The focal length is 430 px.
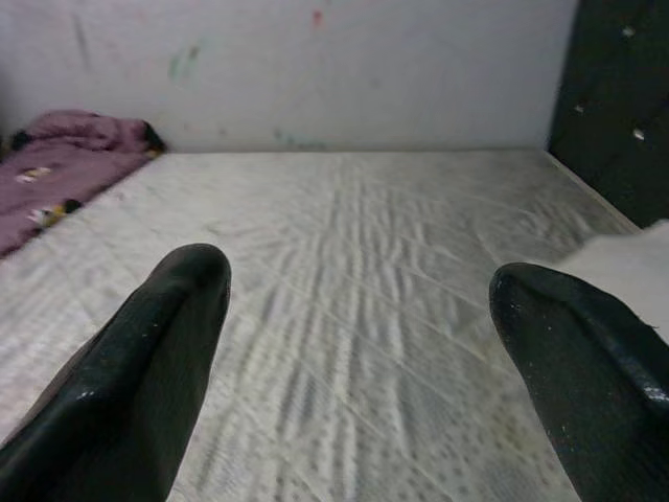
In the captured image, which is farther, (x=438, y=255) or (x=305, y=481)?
(x=438, y=255)

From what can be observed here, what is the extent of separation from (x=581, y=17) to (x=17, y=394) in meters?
1.393

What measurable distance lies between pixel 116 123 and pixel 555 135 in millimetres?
1313

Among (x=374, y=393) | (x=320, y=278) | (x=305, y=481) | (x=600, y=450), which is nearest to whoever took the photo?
(x=600, y=450)

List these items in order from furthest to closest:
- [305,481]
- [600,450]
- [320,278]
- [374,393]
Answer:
[320,278]
[374,393]
[305,481]
[600,450]

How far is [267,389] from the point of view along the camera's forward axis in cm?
53.2

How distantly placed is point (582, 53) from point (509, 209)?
0.479m

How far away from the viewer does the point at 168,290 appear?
2.99 inches

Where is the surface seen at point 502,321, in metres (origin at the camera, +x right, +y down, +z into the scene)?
(0.038, 0.016, 0.096)

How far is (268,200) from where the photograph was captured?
103.9cm

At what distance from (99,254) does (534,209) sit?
0.927 metres

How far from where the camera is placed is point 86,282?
0.761m

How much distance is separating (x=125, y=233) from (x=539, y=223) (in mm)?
888

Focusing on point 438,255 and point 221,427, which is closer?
point 221,427

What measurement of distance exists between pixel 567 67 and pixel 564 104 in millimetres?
96

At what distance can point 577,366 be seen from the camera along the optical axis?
0.070 meters

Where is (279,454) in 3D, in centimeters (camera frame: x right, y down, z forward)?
(-6.1, 22.1, 45.5)

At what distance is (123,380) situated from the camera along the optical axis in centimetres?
5.9

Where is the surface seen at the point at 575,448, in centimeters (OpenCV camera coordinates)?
(4.1, 3.4, 7.2)

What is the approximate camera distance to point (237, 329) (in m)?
0.633

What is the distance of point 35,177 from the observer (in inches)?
45.60

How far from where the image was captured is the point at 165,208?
3.343 ft
